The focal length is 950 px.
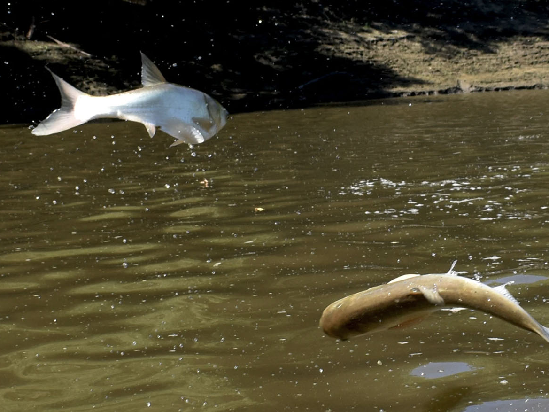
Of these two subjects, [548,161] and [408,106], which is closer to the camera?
[548,161]

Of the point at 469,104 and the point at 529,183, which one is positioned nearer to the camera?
the point at 529,183

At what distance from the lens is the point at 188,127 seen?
14.4ft

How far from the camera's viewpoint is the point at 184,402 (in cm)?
457

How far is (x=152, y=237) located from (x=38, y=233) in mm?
1117

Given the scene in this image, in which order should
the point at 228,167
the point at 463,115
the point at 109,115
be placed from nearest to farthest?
the point at 109,115, the point at 228,167, the point at 463,115

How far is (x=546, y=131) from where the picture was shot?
1419 centimetres

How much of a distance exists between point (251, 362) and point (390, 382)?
2.63ft

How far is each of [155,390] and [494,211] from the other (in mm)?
4473

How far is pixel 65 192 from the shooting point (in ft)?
34.7

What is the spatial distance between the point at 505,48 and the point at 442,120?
9.58 m

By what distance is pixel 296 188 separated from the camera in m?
10.1

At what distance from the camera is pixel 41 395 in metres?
4.80

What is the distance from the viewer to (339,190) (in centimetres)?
993

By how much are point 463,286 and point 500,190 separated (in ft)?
20.2

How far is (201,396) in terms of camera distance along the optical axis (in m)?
4.63

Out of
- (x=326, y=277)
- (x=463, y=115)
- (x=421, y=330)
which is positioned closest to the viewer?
(x=421, y=330)

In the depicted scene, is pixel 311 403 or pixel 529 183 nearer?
pixel 311 403

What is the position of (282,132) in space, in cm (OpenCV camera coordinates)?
(14, -121, 1572)

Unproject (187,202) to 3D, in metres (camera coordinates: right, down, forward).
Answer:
(-0.88, -0.03, 9.64)

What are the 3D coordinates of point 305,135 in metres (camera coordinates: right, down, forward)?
(0.49, -1.13, 15.19)

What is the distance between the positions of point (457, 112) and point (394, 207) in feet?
31.3

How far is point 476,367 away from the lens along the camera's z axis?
15.6 ft
